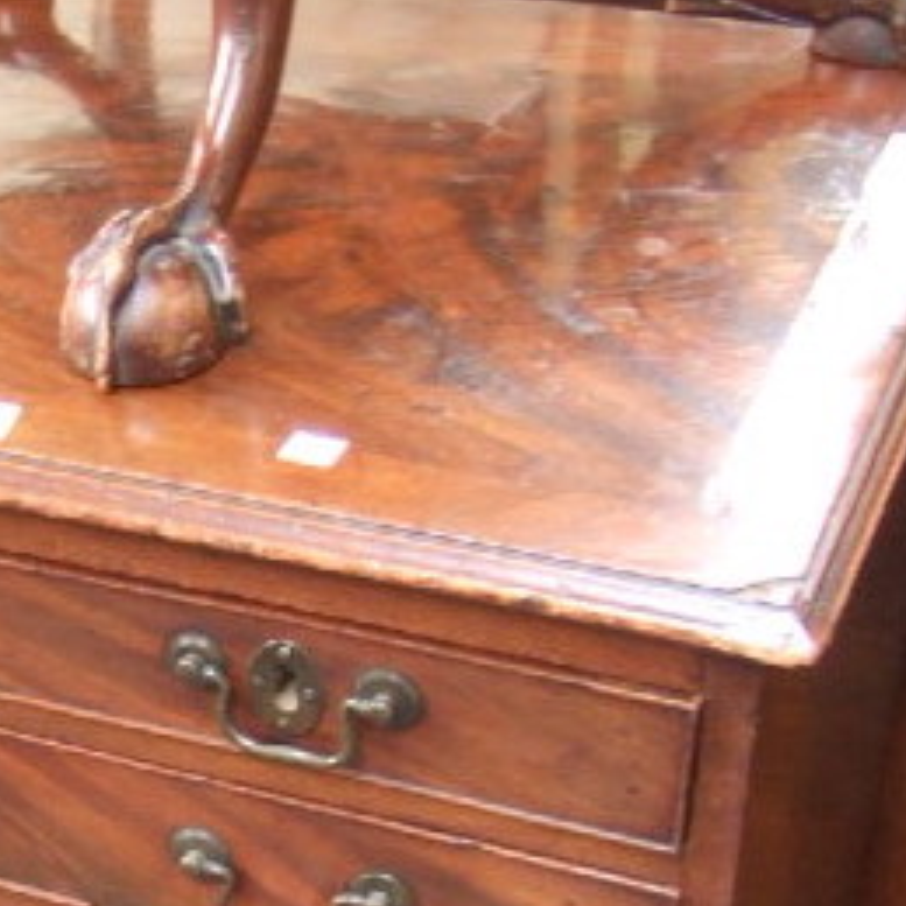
- How far is the ball and claw foot located at (152, 299) from me, looking through this camera in feet? Format: JSON
- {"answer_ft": 5.4}
- distance from the ball and claw foot located at (152, 299) to the long wide drawer located at (50, 823) in feet? Format: JSON
- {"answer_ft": 0.9}
- What's the camera depth reading for the long wide drawer located at (50, 823) in feet? Format: JSON
- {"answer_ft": 5.7}
- Estimate the camera's range to pixel (498, 655). Answer in feet. Format: JSON
- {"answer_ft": 5.1}
- Pixel (669, 36) — depth in feet? Format: JSON
- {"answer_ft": 6.5}
